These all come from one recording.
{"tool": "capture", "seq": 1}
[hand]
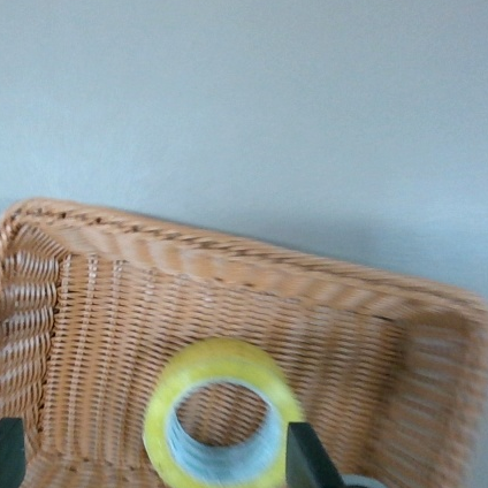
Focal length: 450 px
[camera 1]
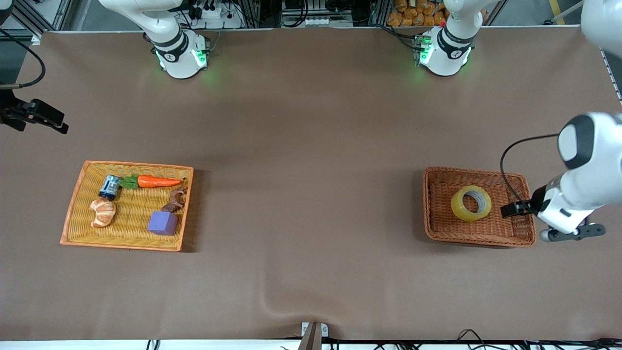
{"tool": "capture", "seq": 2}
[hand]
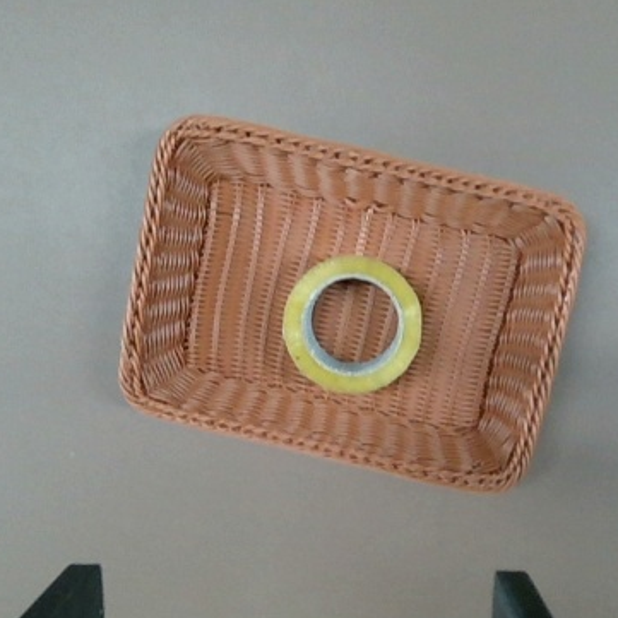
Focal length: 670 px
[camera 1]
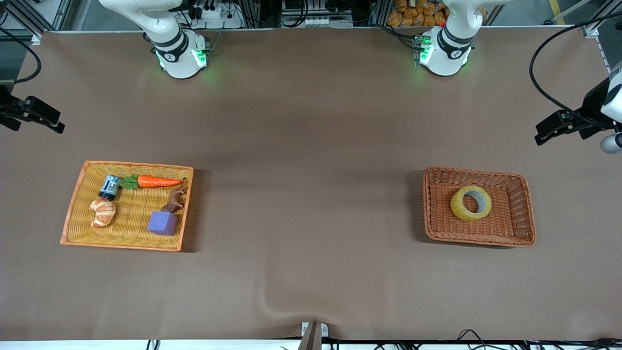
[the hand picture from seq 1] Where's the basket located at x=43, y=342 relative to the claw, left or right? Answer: left
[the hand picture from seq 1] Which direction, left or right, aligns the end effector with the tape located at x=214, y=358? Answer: The tape located at x=214, y=358? right.
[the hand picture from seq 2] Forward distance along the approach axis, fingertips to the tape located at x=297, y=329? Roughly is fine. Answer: Approx. 0.38 m.
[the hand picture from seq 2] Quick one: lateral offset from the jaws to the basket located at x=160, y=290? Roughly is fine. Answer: I'd say 0.14 m left.
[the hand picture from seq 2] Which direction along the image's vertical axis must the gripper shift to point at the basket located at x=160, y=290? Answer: Should be up.
